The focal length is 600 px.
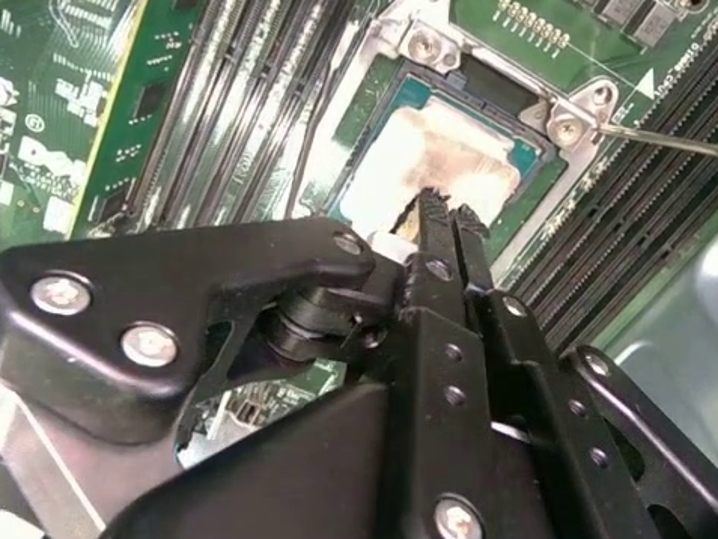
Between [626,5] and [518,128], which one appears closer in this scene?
[626,5]

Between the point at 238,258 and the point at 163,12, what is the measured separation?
0.075 m

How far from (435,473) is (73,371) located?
0.131 feet

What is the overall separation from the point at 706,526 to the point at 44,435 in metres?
0.094

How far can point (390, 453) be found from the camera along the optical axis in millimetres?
71

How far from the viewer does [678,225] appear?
18.3 cm

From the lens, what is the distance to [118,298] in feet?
0.240

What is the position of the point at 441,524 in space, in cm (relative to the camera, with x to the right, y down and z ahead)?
(0.8, 2.6, 6.0)

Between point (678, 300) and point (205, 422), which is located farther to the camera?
point (205, 422)

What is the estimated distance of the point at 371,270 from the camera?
112 millimetres

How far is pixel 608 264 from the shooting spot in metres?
0.191

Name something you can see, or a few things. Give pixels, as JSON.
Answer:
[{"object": "thin wire locking lever", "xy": [717, 151]}]

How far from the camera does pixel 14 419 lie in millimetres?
68

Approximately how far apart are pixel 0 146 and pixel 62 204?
0.076 ft

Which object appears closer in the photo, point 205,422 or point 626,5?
point 626,5

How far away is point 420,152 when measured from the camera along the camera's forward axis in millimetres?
168

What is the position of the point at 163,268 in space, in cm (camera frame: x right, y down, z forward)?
(-2.6, 0.0, 8.2)

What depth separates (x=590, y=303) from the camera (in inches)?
7.89
